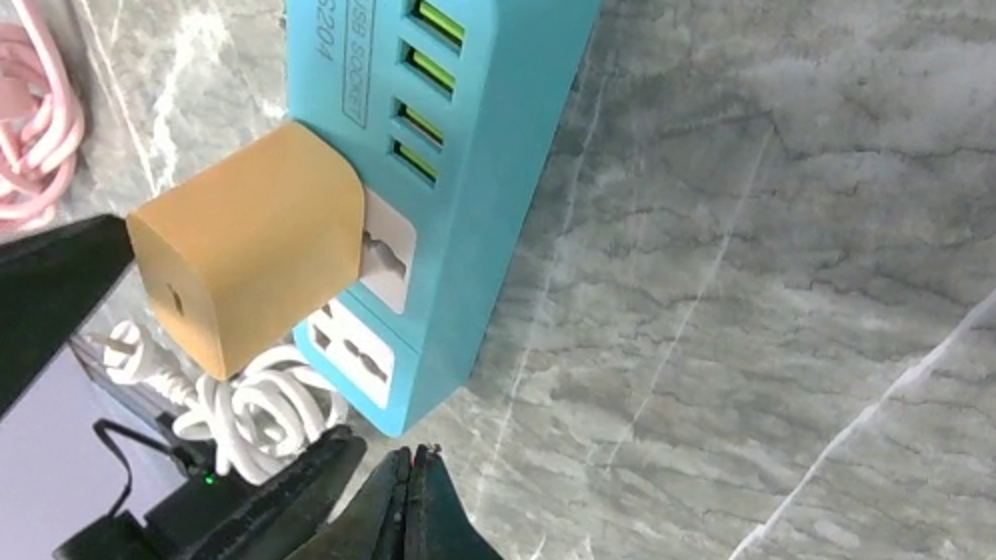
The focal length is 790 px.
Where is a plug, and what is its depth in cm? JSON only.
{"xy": [245, 275], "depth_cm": 15.5}
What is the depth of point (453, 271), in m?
0.17
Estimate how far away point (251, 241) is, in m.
0.15
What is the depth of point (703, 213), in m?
0.15
